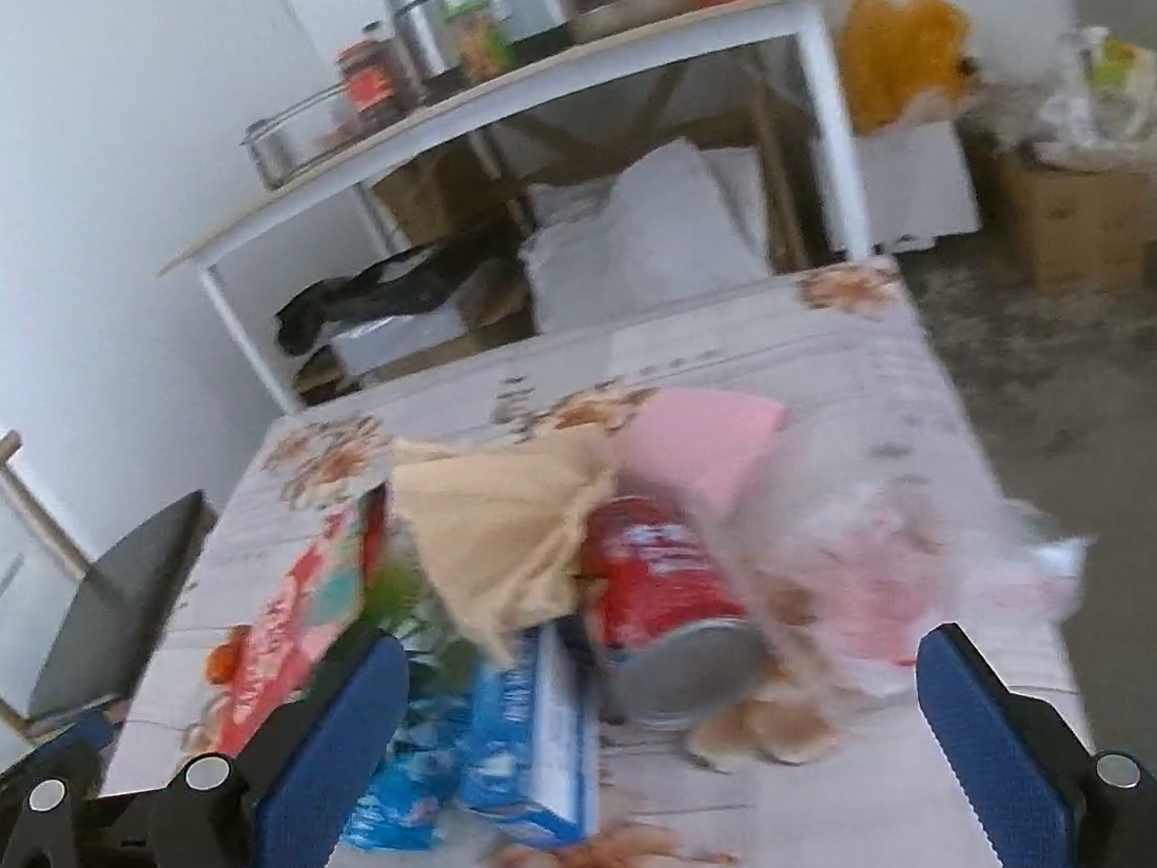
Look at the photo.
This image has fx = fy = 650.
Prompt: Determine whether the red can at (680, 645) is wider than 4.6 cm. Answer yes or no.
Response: Yes

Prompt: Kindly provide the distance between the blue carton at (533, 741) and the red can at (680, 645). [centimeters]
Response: About 7.1 cm apart.

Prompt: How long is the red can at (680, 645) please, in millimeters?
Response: 107 mm.

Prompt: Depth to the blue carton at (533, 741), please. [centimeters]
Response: The blue carton at (533, 741) sits about 23.4 cm away.

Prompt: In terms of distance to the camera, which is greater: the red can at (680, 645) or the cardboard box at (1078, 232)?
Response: It's the cardboard box.

